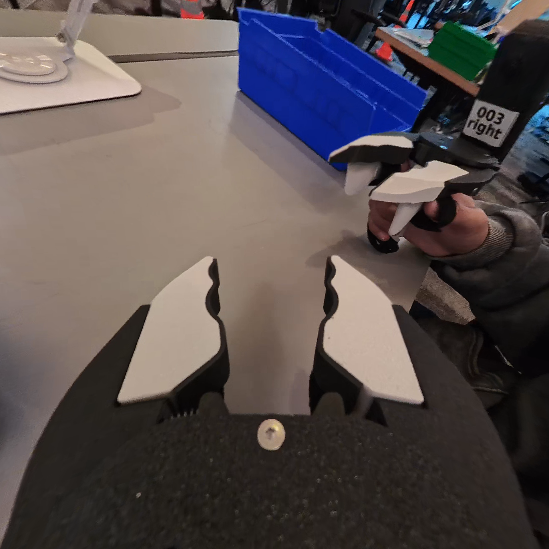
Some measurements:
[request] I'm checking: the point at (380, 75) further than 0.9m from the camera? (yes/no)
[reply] no
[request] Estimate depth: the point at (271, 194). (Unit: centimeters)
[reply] 31.2cm
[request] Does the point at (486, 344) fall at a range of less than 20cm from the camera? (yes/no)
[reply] no
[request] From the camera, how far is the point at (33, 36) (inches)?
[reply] 13.8in
